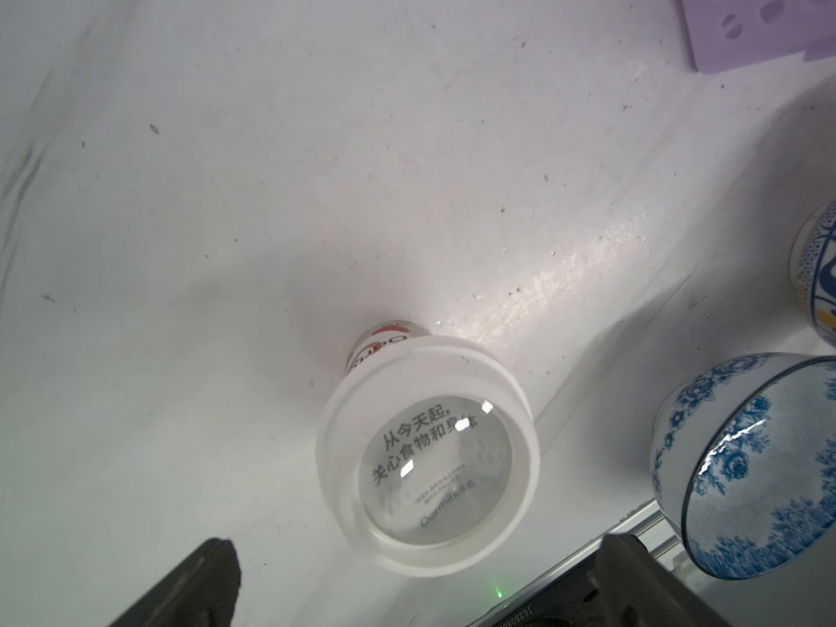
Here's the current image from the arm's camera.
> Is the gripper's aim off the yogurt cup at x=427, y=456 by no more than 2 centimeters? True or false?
true
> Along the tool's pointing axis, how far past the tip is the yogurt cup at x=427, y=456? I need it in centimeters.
2.4 centimeters
